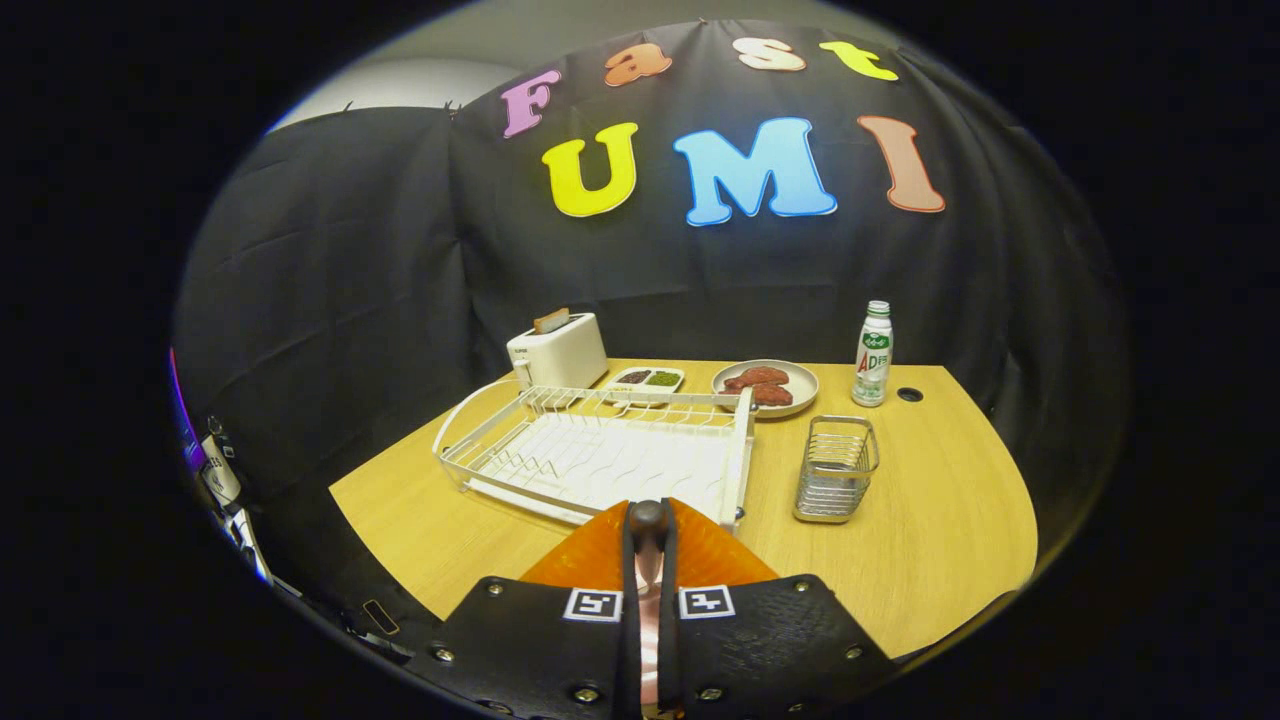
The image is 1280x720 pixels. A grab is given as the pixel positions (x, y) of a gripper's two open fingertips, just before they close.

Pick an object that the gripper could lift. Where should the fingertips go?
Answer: [[795, 472], [875, 475]]

